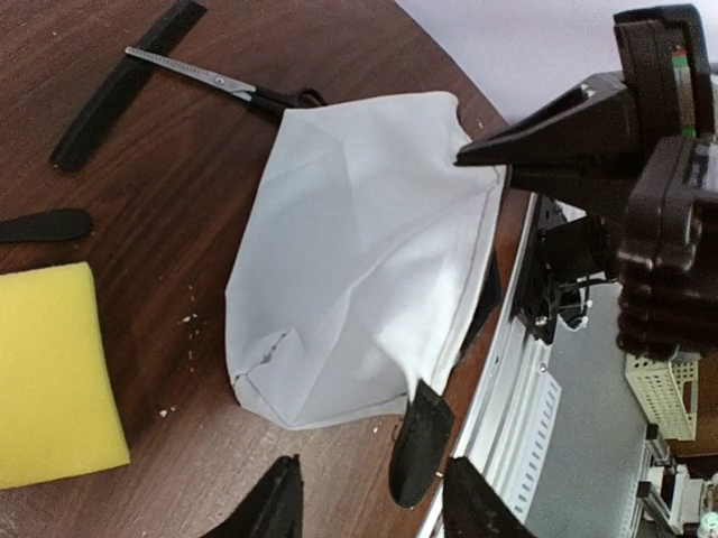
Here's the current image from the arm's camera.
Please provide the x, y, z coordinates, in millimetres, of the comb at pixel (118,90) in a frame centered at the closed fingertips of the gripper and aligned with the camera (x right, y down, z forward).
(-151, -167, 79)
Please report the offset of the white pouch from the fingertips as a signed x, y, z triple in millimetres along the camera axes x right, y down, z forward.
(-13, -98, 81)
